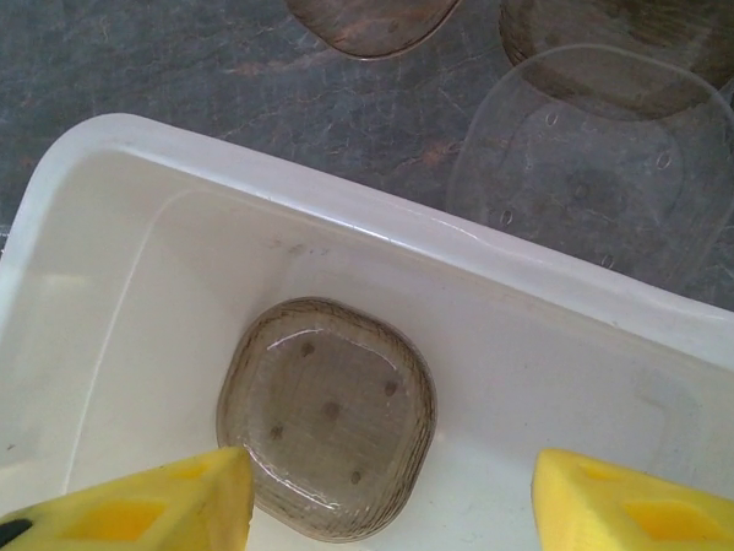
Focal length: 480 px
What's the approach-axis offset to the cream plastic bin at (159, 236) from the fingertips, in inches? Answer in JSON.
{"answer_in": 5.9}
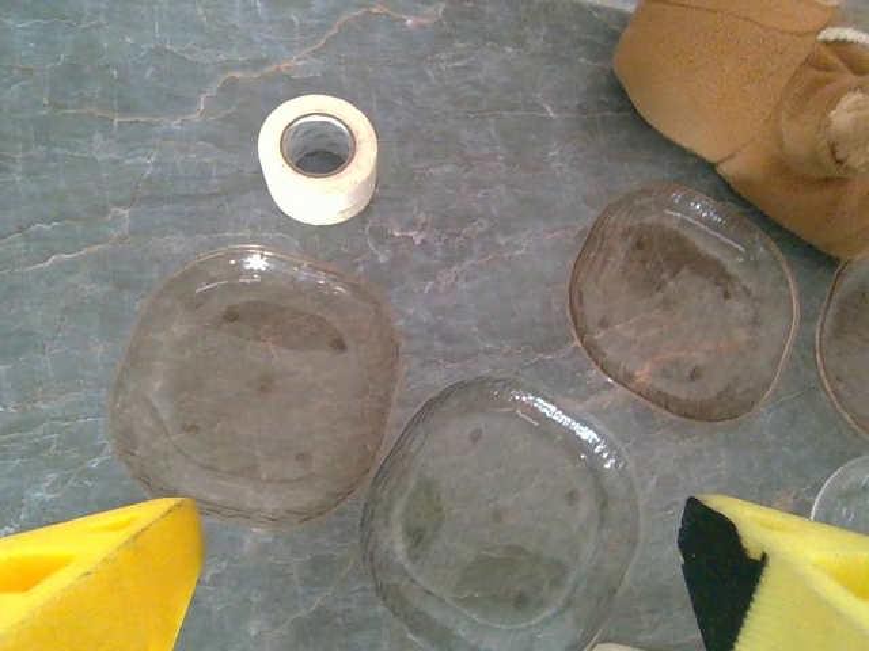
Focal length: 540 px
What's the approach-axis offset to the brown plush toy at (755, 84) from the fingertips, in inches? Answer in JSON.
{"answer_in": 10.3}
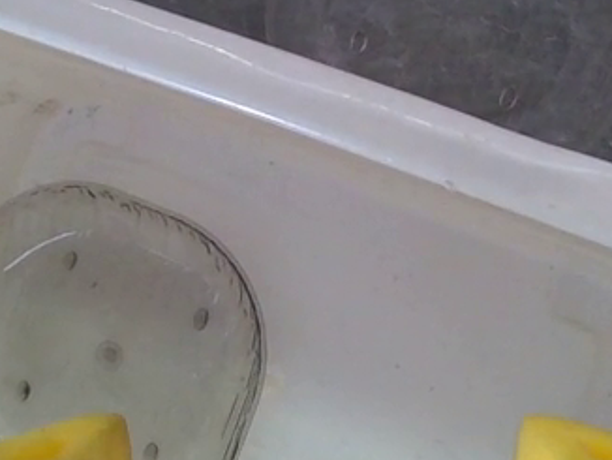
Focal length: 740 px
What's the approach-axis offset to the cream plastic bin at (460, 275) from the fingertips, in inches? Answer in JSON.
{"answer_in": 7.2}
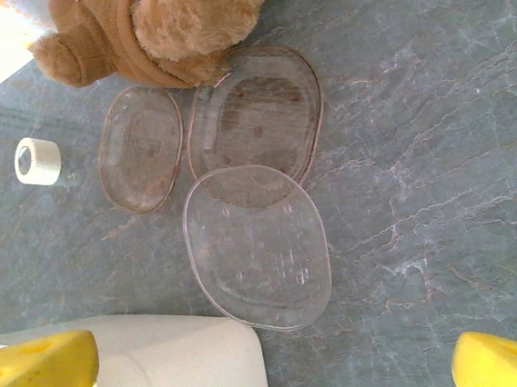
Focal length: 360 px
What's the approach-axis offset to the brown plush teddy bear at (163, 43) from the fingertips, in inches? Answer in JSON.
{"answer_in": 9.4}
